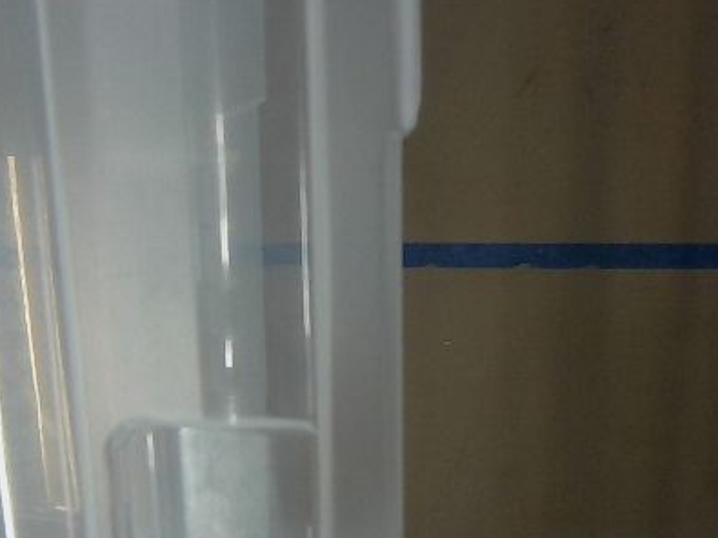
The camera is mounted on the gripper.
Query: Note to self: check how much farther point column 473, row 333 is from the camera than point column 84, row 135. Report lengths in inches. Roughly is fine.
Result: 6
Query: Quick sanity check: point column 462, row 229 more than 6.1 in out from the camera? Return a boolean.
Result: true
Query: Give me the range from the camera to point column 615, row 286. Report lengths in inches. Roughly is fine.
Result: 12
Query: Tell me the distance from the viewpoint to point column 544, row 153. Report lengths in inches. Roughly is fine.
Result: 12
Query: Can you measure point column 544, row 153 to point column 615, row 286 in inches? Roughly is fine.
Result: 2
